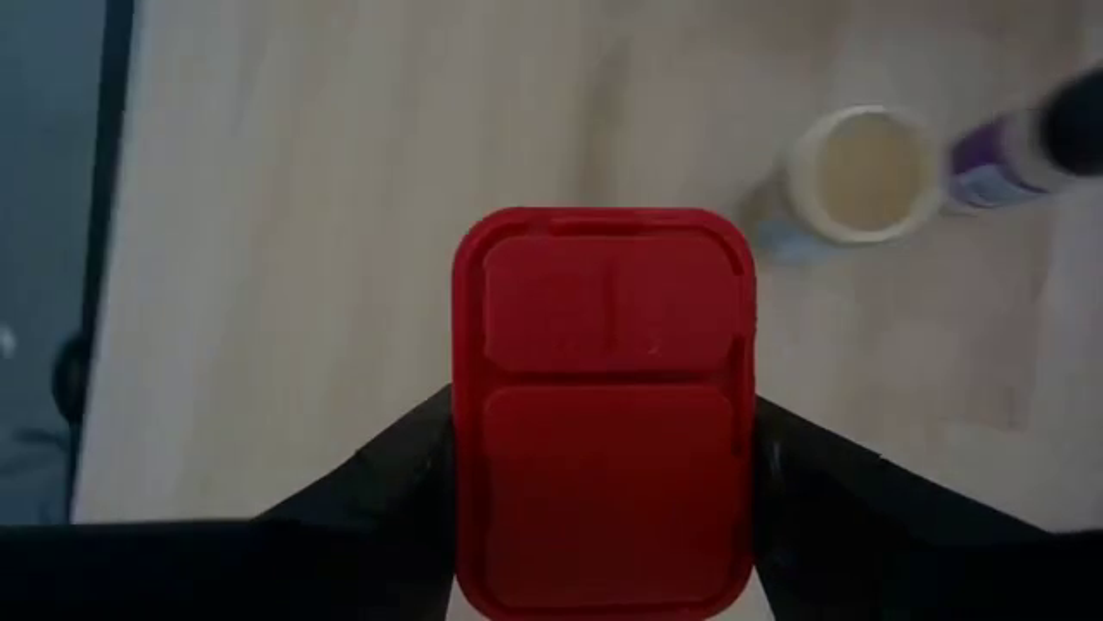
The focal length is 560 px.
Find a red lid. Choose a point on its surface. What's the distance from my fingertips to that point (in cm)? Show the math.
Where the fingertips would meet: at (606, 413), depth ~ 11.0 cm
Red lid: at (604, 294), depth ~ 8.4 cm
Forward = object depth - fingertip depth = 8.4 - 11.0 = -2.6 cm
Right of the fingertips ~ -0.3 cm
Down from the fingertips ~ -2.2 cm
Total distance = sqrt(forward**2 + right**2 + down**2) = sqrt((-2.6)**2 + (-0.3)**2 + (-2.2)**2) = 3.4 cm
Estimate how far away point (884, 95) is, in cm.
32.4
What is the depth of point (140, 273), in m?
0.39
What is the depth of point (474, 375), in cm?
8.7
